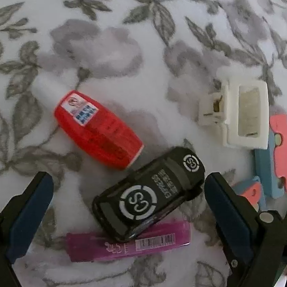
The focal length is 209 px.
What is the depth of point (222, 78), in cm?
15.8
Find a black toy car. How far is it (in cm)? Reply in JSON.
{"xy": [149, 197], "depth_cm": 10.0}
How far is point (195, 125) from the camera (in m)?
0.15
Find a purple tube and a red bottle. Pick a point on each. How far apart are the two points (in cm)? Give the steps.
Purple tube: at (130, 245), depth: about 11.1 cm
Red bottle: at (98, 133), depth: about 11.2 cm
Gap across the image: about 7.2 cm
Depth gap = 11.2 - 11.1 = 0.1 cm
Distance = sqrt(gap across the image^2 + depth gap^2) = sqrt(7.2^2 + 0.1^2) = 7.2 cm
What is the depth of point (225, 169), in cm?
14.5
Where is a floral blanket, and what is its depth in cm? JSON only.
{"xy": [60, 21], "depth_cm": 13.9}
